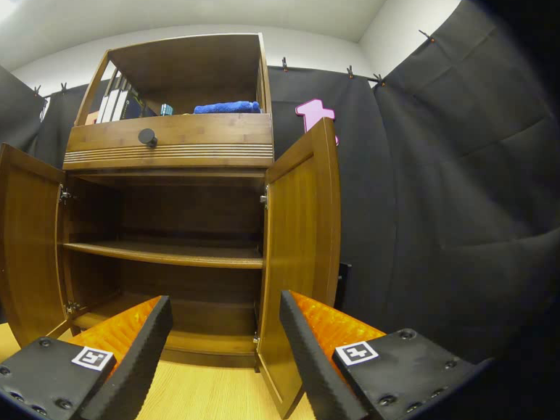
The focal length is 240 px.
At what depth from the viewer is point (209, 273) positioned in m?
0.833

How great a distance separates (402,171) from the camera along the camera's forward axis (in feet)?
3.422

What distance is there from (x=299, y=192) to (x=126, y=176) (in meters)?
0.458

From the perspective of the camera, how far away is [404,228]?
1.002 meters

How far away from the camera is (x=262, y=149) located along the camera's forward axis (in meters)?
0.515

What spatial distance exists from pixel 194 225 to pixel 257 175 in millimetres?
443

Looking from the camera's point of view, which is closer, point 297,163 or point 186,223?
point 297,163

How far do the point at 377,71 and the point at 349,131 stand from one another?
1604 mm

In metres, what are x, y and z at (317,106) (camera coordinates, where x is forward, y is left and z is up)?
(1.078, -0.219, 0.585)

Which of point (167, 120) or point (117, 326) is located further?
point (167, 120)

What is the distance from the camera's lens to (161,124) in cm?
48.3

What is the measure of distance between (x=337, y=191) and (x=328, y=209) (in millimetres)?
22

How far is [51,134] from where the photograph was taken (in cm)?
68.8

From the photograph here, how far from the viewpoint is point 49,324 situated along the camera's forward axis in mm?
292

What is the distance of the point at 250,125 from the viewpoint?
0.522 metres

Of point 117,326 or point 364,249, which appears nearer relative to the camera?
point 117,326

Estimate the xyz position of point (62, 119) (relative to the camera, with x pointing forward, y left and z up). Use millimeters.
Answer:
(723, 1115, 551)

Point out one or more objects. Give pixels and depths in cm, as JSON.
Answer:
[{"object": "round knob", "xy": [147, 138], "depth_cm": 43.3}, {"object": "blue cloth", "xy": [225, 106], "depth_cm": 54.8}]
